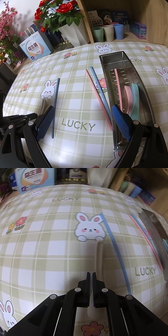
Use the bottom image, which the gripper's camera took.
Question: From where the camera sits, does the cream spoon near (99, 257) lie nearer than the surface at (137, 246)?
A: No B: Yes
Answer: B

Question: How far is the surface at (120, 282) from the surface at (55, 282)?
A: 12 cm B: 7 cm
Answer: A

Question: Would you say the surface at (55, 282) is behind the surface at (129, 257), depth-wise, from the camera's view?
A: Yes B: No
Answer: B

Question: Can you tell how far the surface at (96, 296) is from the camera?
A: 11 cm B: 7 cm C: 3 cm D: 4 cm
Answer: B

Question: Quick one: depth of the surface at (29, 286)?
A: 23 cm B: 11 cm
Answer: B

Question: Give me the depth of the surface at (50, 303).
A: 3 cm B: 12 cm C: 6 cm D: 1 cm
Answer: C

